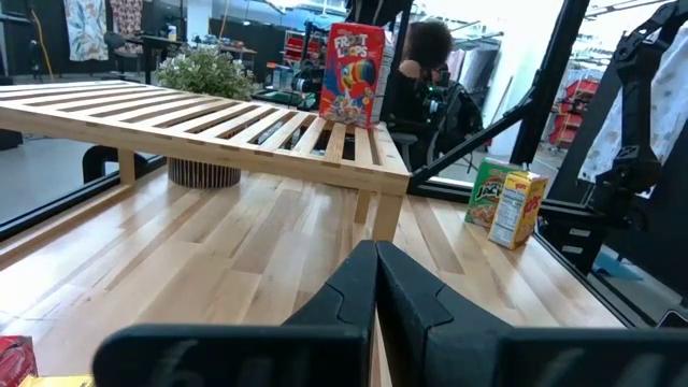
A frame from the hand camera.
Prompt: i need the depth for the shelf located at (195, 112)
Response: 14.8 inches

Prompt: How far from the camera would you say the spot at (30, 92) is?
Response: 13.4 inches

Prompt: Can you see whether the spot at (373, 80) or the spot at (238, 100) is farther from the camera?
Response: the spot at (238, 100)

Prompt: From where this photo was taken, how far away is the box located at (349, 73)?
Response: 16.6 inches

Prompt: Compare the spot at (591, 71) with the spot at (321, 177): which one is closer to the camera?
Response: the spot at (321, 177)

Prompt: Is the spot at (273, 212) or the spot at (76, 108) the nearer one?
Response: the spot at (76, 108)

